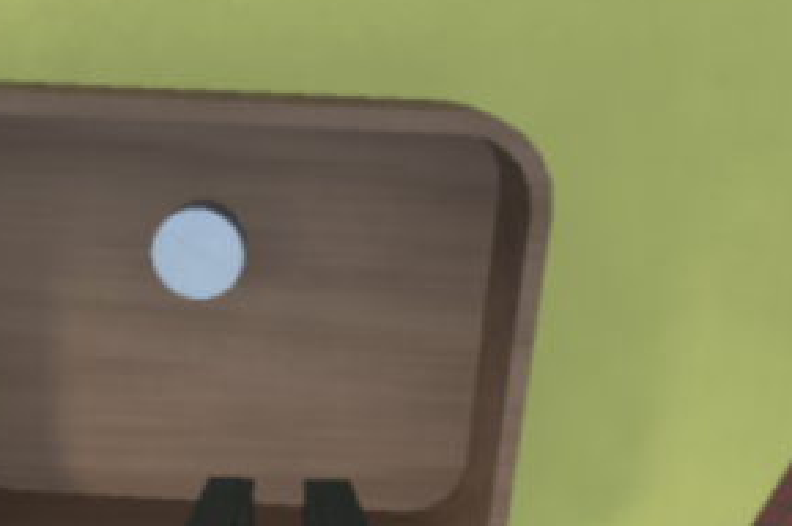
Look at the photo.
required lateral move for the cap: left
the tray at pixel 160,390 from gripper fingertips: 12.9 cm
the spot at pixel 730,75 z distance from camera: 25.1 cm
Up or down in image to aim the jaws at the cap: up
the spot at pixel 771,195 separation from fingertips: 19.0 cm
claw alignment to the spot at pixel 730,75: right 12.5 cm / up 7.6 cm
